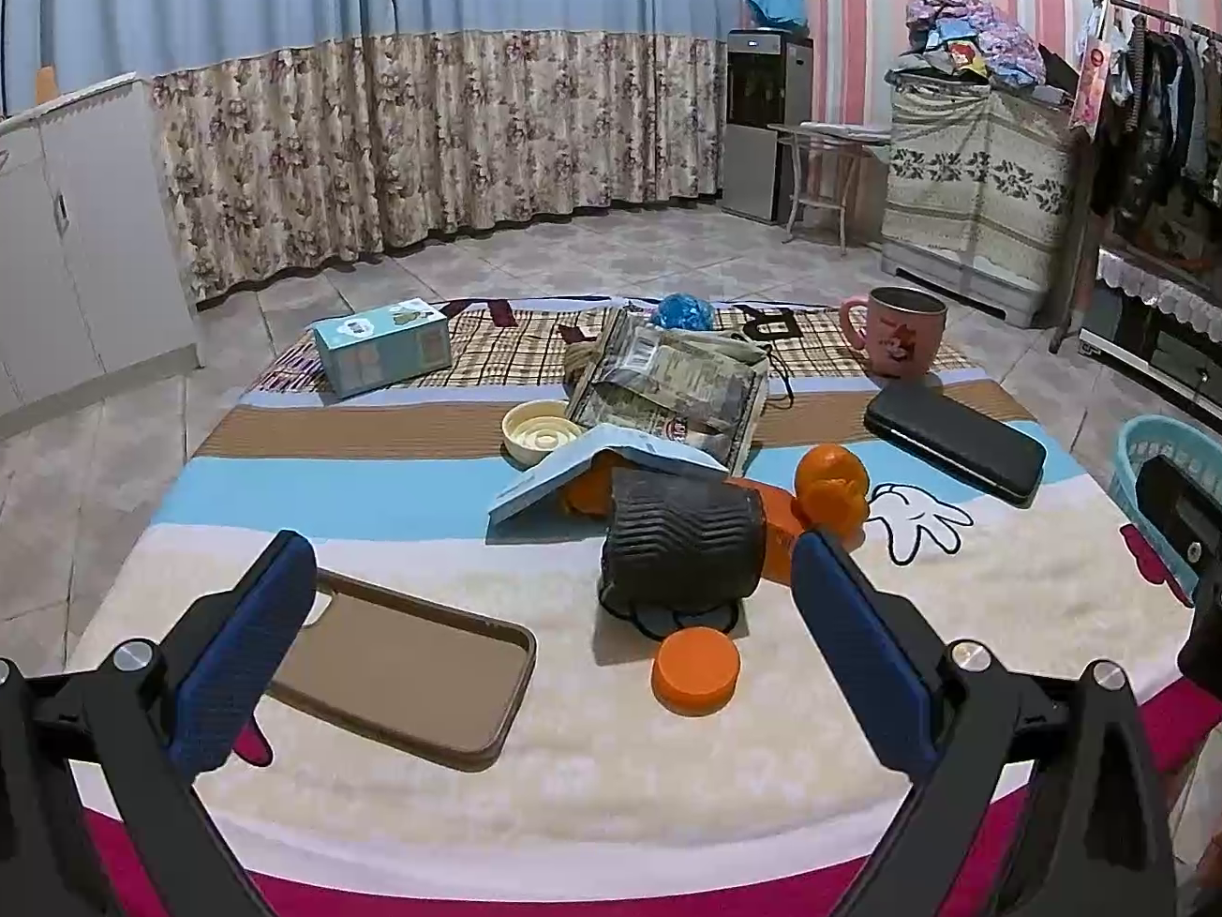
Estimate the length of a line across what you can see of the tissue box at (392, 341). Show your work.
Actual span: about 11.3 cm
Edges: (321, 362), (447, 326)
Span in the image = sqrt((447 - 321)^2 + (362 - 326)^2) = 131 px
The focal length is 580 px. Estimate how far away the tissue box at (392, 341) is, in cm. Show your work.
Depth = focal length * actual span / span in the image = 580 * 11.3 / 131 = 50.0 cm
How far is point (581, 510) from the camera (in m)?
0.329
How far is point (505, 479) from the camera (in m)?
0.374
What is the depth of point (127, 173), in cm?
125.5
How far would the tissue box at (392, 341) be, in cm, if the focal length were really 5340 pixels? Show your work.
Depth = focal length * actual span / span in the image = 5340 * 11.3 / 131 = 460.6 cm
